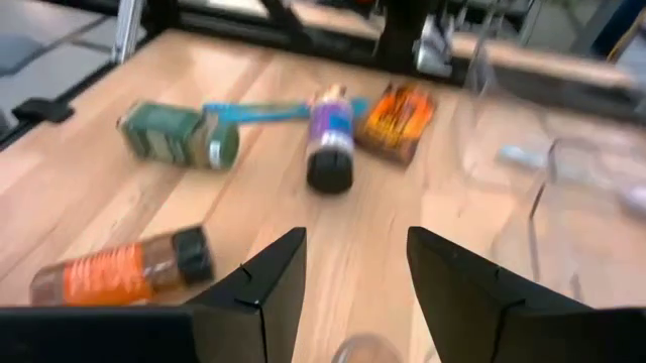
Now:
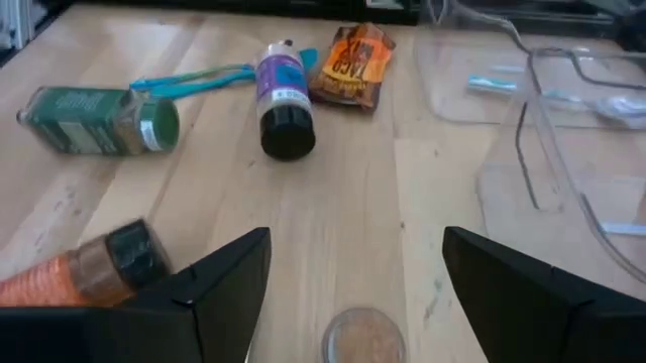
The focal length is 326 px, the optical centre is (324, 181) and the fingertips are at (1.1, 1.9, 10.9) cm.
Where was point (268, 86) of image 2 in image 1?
[321, 128]
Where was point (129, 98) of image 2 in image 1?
[204, 121]
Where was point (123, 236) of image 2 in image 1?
[185, 236]
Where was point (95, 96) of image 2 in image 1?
[178, 115]
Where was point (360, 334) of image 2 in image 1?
[366, 360]
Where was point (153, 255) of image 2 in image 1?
[206, 256]
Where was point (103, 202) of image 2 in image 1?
[166, 203]
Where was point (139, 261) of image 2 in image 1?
[195, 259]
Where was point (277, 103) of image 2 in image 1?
[326, 145]
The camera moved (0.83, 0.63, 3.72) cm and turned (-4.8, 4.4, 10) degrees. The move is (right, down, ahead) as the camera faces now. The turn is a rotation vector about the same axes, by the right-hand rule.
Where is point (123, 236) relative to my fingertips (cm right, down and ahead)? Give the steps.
Match in image 1: (185, 236)
Lens distortion: small
Without the rotation = (185, 236) rotated by (4.8, -4.4, -10) degrees = (166, 236)
Disparity in x = 166 - 123 = 43 px
Pixels from centre = 166 - 324 = -158 px
Depth = (focal length * move right - pixels from centre * move ahead) / disparity = (326 * 0.83 - (-158) * 3.72) / 43 = (270.58 - (-587.76)) / 43 = 858.34 / 43 = 20.0 cm
Right of the camera ~ -12.5 cm
Down from the camera ~ 3.4 cm
Offset = (right, down, depth) - fingertips = (-12.5, 3.4, 20.0) - (1.1, 1.9, 10.9) = (-13.6, 1.5, 9.1) cm
Would the fingertips close on that exact spot? no
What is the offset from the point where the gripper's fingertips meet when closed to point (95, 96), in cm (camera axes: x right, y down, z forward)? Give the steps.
Match in image 1: (178, 115)
Lens distortion: small
Without the rotation = (178, 115) rotated by (4.8, -4.4, -10) degrees = (132, 113)
Disparity in x = 132 - 95 = 37 px
Pixels from centre = 132 - 324 = -192 px
Depth = (focal length * move right - pixels from centre * move ahead) / disparity = (326 * 0.83 - (-192) * 3.72) / 37 = (270.58 - (-714.24)) / 37 = 984.82 / 37 = 26.6 cm
Right of the camera ~ -19.0 cm
Down from the camera ~ -7.1 cm
Offset = (right, down, depth) - fingertips = (-19.0, -7.1, 26.6) - (1.1, 1.9, 10.9) = (-20.1, -9.0, 15.7) cm
Would the fingertips close on that exact spot? no
